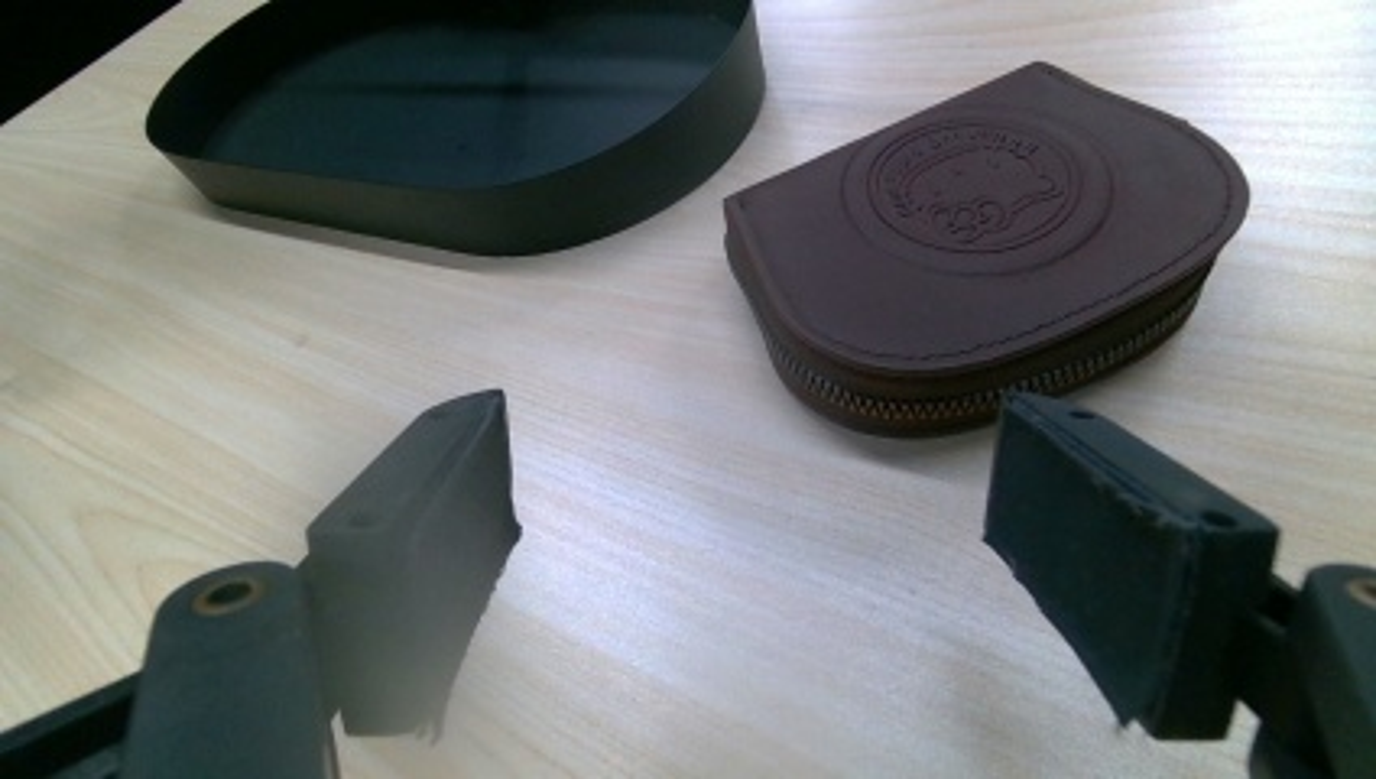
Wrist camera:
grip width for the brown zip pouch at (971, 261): 0.108 m.
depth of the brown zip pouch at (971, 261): 0.154 m.
